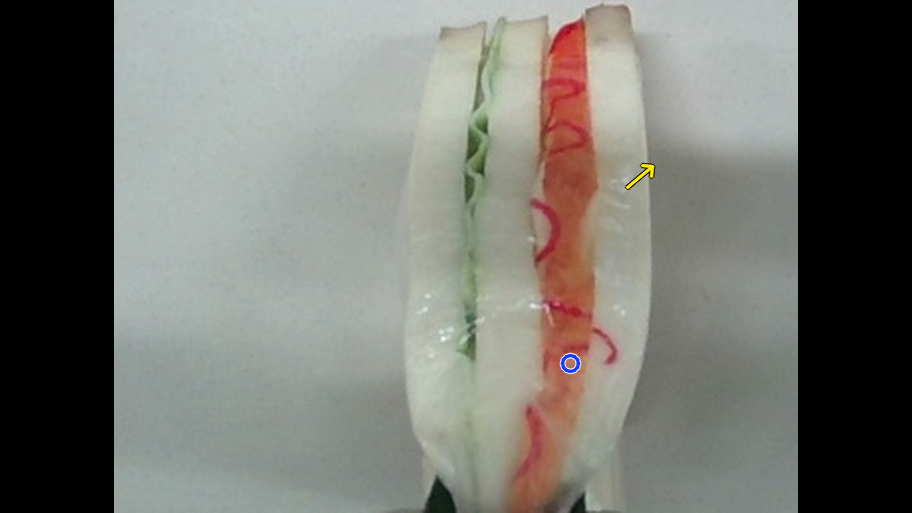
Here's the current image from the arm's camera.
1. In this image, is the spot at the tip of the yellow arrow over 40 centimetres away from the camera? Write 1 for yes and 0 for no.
0
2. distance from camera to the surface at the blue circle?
About 13.4 centimetres.
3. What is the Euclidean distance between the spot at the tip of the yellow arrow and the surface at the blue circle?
About 9.9 centimetres.
